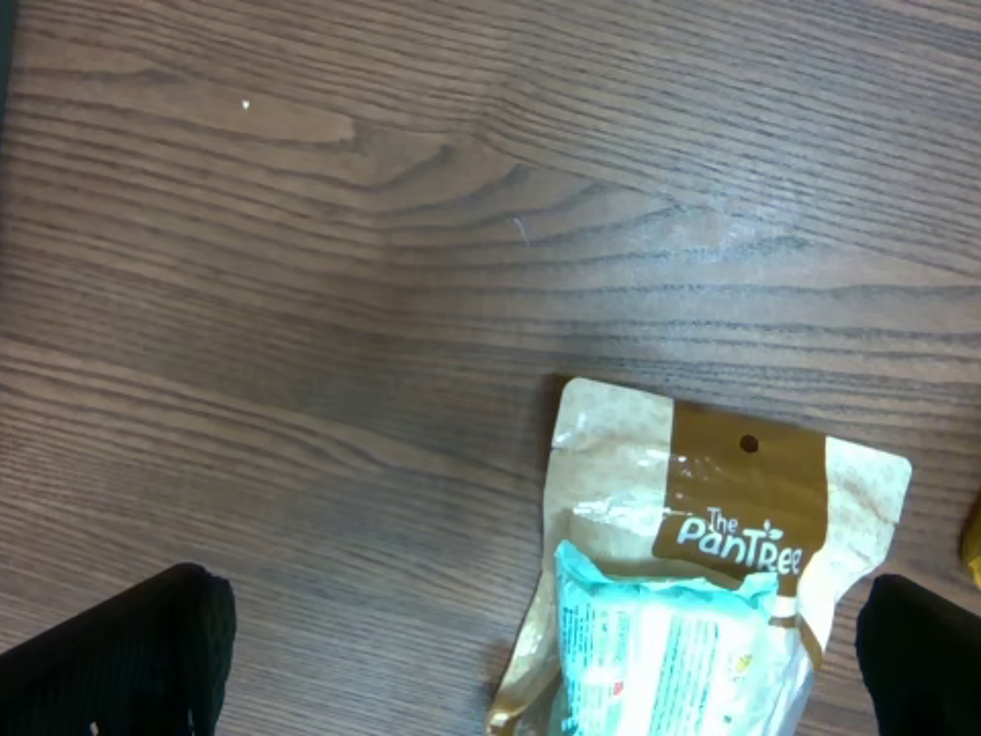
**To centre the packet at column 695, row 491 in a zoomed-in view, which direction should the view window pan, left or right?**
right

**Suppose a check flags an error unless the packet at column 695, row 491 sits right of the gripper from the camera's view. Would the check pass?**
yes

